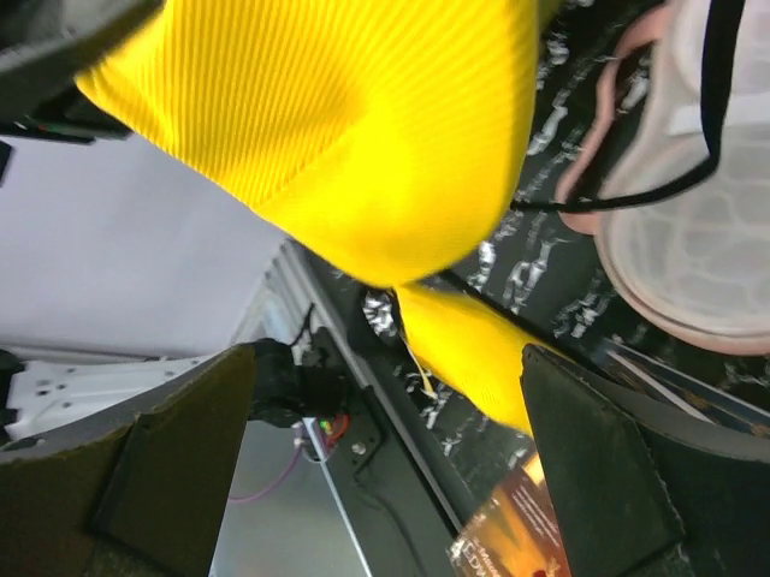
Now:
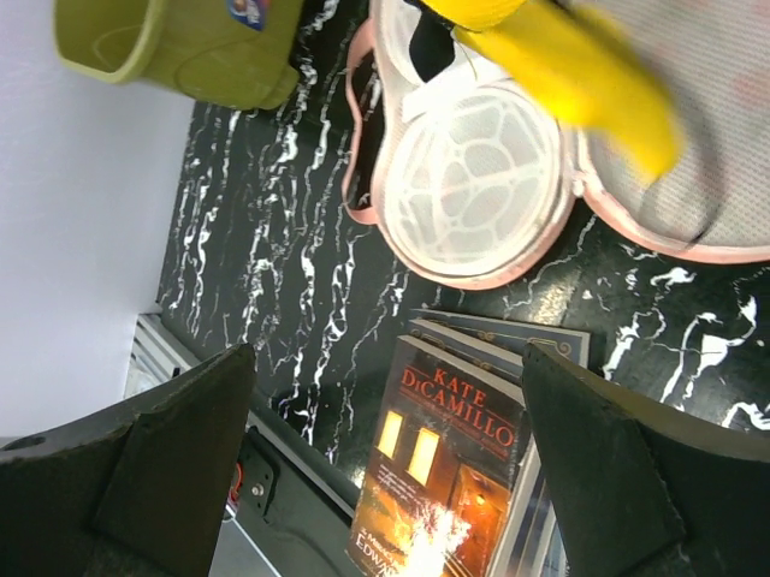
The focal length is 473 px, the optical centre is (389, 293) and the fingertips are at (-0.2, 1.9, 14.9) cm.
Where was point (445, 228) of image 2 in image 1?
[681, 267]
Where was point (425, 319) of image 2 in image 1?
[621, 355]
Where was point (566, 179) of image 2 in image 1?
out of view
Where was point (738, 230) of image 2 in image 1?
out of view
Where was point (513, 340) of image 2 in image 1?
[732, 419]
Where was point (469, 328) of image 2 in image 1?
[675, 385]
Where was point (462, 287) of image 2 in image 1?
[681, 338]
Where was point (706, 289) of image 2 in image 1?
out of view
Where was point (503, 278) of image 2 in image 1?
[750, 349]
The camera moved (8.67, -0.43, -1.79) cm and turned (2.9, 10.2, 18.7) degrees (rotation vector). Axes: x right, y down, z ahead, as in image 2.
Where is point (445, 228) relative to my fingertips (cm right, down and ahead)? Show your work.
In image 1: (681, 267)
Lens distortion: small
Without the rotation = (681, 267) rotated by (-2.9, -10.2, -18.7) degrees = (558, 221)
Parallax in x = 558 − 445 = 113 px
Pixels from centre = 558 − 389 = 169 px
Depth = (focal length × move right − pixels from centre × move ahead) ÷ parallax = (473 × 8.67 − 169 × (-1.79)) ÷ 113 = (4100.91 − (-302.51)) ÷ 113 = 4403.42 ÷ 113 = 39.0 cm
Right of the camera = (x − centre x) × depth ÷ focal length = (445 − 389) × 39.0 ÷ 473 = 4.6 cm
Down from the camera = (y − centre y) × depth ÷ focal length = (228 − 293) × 39.0 ÷ 473 = -5.4 cm
From the fingertips = (right, down, depth) − fingertips = (4.6, -5.4, 39.0) − (-0.2, 1.9, 14.9) = (4.8, -7.3, 24.1) cm
Between the fingers? no
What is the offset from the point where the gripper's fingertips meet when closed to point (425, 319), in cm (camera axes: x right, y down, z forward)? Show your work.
In image 1: (621, 355)
Lens distortion: small
Without the rotation = (621, 355) rotated by (-2.9, -10.2, -18.7) degrees = (537, 314)
Parallax in x = 537 − 425 = 112 px
Pixels from centre = 537 − 389 = 148 px
Depth = (focal length × move right − pixels from centre × move ahead) ÷ parallax = (473 × 8.67 − 148 × (-1.79)) ÷ 112 = (4100.91 − (-264.92)) ÷ 112 = 4365.83 ÷ 112 = 39.0 cm
Right of the camera = (x − centre x) × depth ÷ focal length = (425 − 389) × 39.0 ÷ 473 = 3.0 cm
Down from the camera = (y − centre y) × depth ÷ focal length = (319 − 293) × 39.0 ÷ 473 = 2.1 cm
From the fingertips = (right, down, depth) − fingertips = (3.0, 2.1, 39.0) − (-0.2, 1.9, 14.9) = (3.2, 0.2, 24.1) cm
Between the fingers? no
